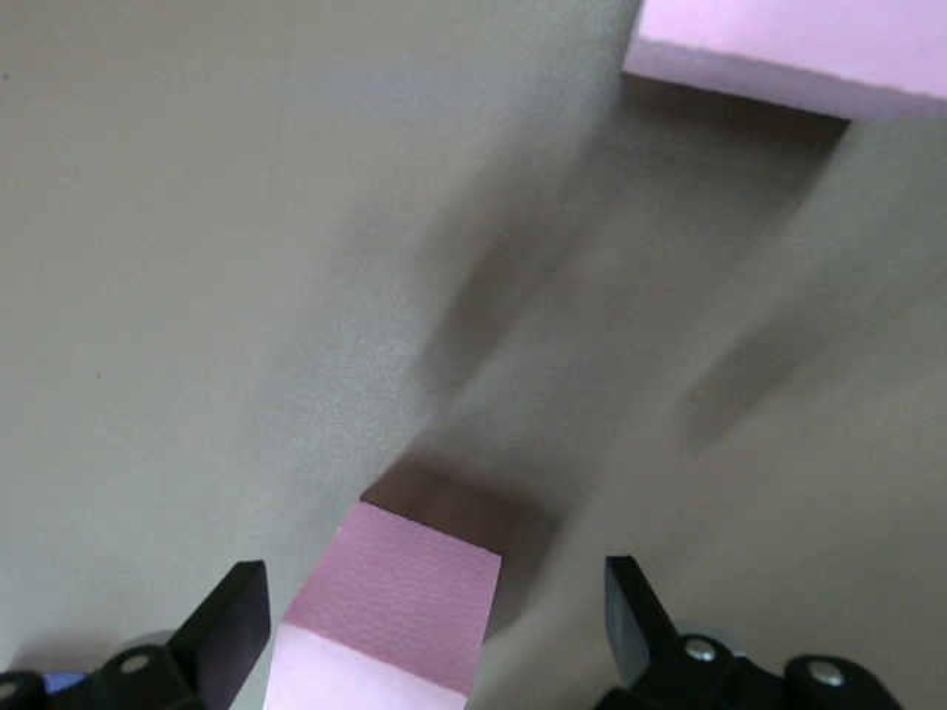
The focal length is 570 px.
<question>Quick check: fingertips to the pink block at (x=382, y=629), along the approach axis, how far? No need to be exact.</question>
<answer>7 millimetres</answer>
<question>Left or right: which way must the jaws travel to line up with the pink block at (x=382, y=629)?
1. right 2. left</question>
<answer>2</answer>
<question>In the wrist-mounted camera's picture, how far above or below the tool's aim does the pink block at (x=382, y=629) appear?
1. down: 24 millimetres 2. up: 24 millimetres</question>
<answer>1</answer>
